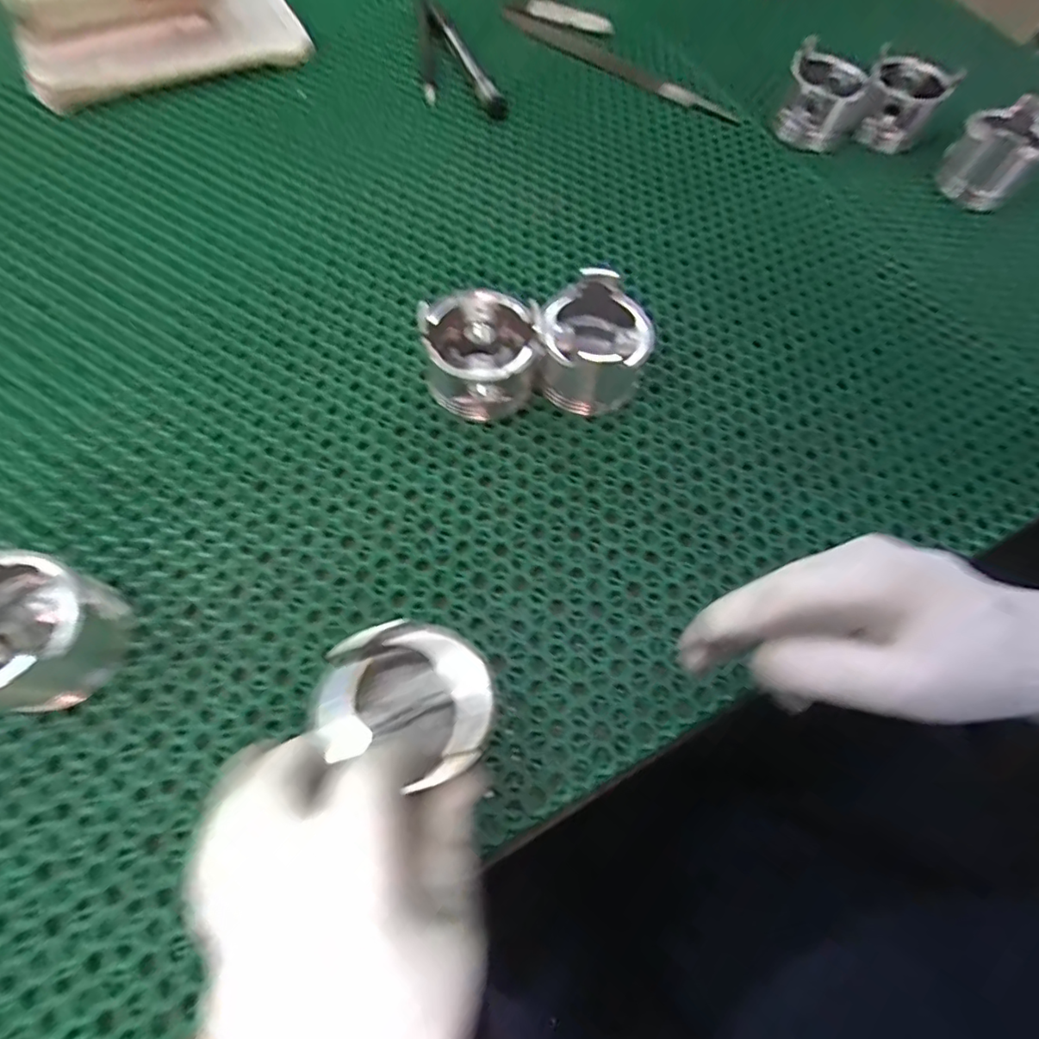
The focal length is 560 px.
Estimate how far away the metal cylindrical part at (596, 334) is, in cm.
33.0
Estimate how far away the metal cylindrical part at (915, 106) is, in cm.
47.9
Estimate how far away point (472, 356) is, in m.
0.303
